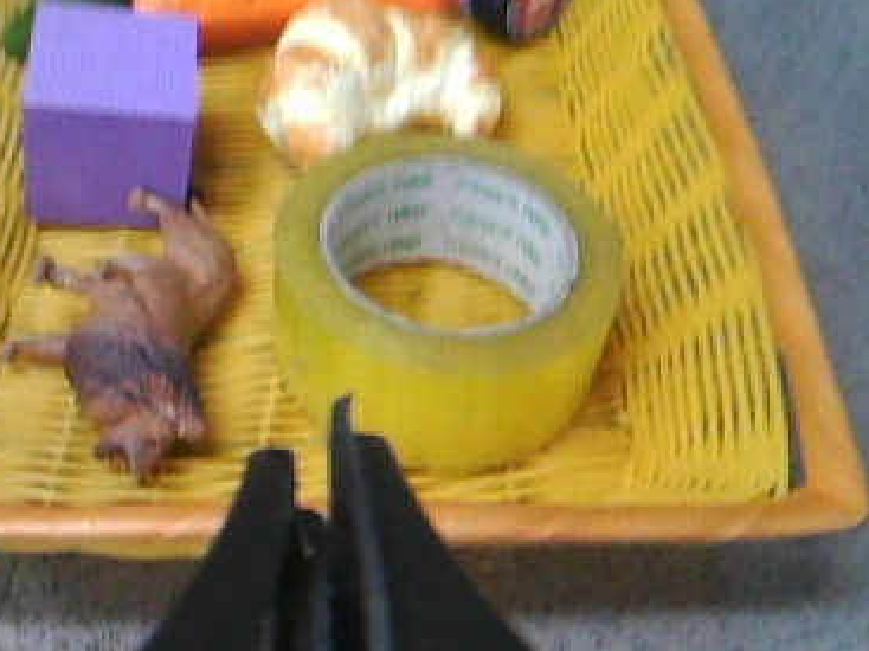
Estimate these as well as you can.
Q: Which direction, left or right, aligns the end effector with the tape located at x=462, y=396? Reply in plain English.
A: The tape lies to the gripper's right.
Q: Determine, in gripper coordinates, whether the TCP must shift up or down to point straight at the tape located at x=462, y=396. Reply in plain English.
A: For pointing at the tape located at x=462, y=396, the required vertical shift in the gripper's frame is down.
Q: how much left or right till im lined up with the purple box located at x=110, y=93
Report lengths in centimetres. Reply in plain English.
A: Lining my fingers up with the purple box takes a sideways move of 7.2 cm to the left.
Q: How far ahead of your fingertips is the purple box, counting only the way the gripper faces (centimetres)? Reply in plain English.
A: The purple box lies ahead of the gripper tips, along the gripper axis, by 29.8 cm.
